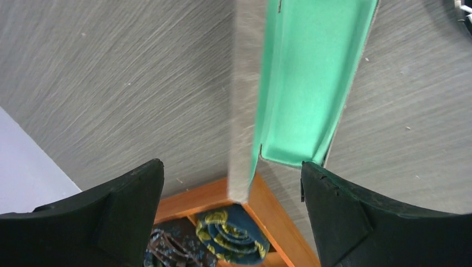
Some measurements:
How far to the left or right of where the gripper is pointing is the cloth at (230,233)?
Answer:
0.2 inches to the left
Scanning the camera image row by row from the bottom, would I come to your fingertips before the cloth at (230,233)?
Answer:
no
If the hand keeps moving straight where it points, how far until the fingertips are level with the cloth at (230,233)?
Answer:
about 0.5 inches
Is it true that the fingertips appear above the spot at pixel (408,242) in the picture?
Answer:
yes
